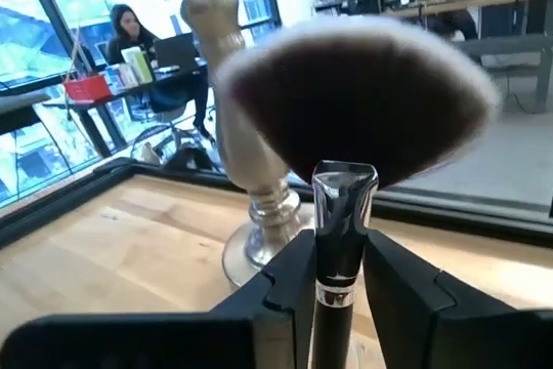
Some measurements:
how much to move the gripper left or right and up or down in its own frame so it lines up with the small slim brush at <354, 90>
Move the gripper 2 millimeters to the right and 47 millimeters up.

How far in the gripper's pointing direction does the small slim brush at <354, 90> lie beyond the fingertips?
Around 6 millimeters to go.

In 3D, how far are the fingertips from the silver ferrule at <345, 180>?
It's 25 millimeters.

